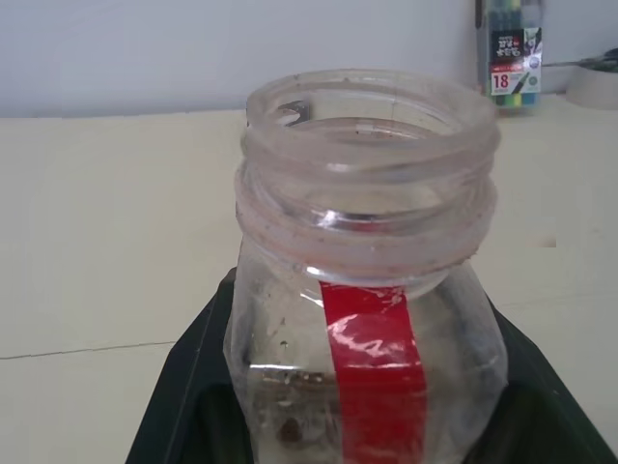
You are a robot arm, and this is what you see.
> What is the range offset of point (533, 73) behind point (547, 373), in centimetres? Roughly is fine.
40 centimetres
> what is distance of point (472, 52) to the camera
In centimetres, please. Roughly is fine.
52 centimetres
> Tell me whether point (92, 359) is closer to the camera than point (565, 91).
yes
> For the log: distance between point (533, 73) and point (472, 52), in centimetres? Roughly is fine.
9 centimetres
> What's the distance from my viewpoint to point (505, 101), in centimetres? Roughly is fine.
47 centimetres
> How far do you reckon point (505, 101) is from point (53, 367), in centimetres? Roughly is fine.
52 centimetres
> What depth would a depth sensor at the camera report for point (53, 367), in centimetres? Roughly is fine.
21 centimetres
